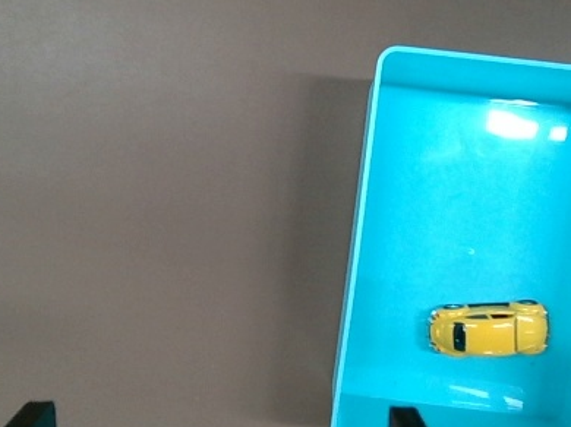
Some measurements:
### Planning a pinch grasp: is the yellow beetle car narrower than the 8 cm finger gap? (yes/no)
Yes

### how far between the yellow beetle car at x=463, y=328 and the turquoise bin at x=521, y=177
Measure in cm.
About 14.6 cm

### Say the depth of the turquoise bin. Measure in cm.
About 50.9 cm

